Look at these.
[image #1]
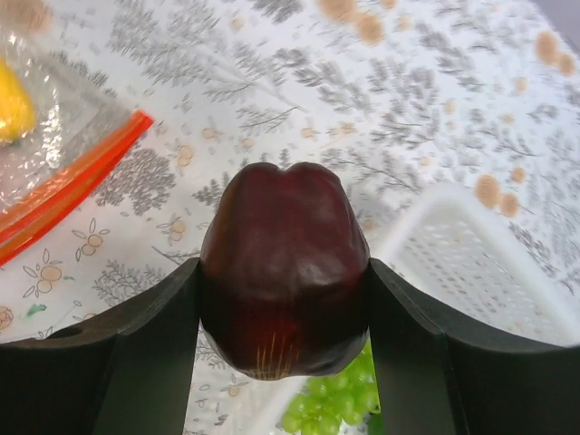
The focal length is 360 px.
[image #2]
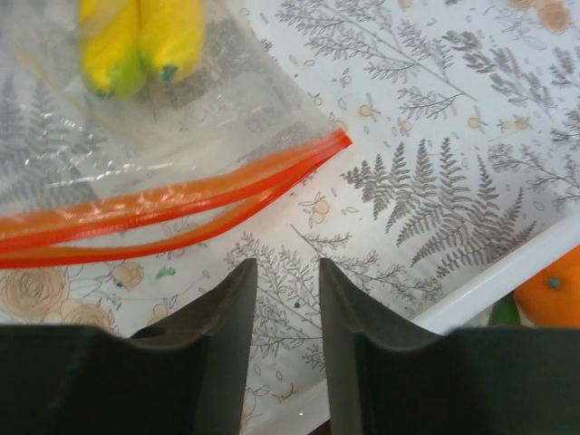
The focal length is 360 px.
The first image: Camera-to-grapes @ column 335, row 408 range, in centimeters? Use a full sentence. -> The z-distance from the camera to the grapes @ column 335, row 408 is 30.8 cm.
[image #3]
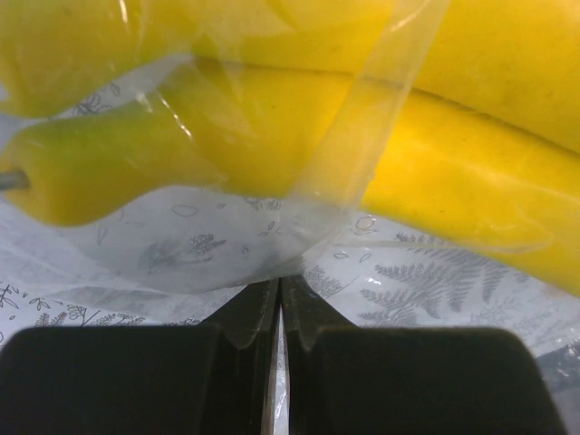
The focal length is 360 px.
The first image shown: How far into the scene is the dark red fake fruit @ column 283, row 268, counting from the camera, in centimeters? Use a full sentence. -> The depth of the dark red fake fruit @ column 283, row 268 is 12.0 cm.
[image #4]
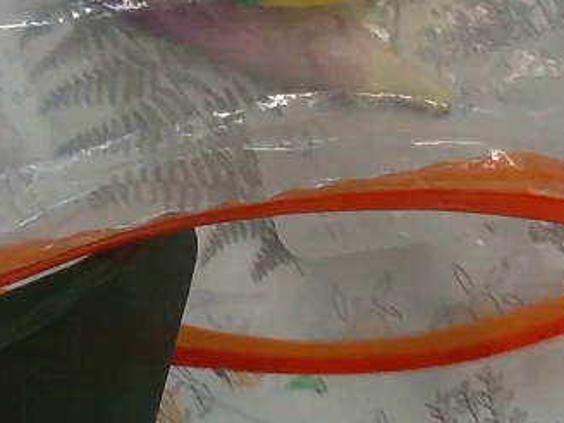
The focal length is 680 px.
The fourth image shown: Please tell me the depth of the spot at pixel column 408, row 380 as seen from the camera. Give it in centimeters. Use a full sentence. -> From the look of it, the spot at pixel column 408, row 380 is 21.6 cm from the camera.
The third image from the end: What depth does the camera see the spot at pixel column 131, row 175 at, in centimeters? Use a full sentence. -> Seen from the camera, the spot at pixel column 131, row 175 lies at a depth of 23.5 cm.
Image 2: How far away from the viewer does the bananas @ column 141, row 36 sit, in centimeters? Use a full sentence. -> The estimated depth of the bananas @ column 141, row 36 from the camera is 20.4 cm.
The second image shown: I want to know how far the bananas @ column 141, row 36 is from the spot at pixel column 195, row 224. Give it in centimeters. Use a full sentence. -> The vector from the bananas @ column 141, row 36 to the spot at pixel column 195, row 224 has a length of 11.7 cm.
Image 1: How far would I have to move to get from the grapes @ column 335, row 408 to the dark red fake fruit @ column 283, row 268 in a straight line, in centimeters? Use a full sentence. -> The actual distance between the grapes @ column 335, row 408 and the dark red fake fruit @ column 283, row 268 is close to 24.3 cm.
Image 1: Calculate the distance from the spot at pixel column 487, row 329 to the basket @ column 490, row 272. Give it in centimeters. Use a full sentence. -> The spot at pixel column 487, row 329 and the basket @ column 490, row 272 sit about 25.8 cm from each other.
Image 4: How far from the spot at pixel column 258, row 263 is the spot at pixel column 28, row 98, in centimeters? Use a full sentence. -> The spot at pixel column 28, row 98 and the spot at pixel column 258, row 263 sit about 9.7 cm from each other.
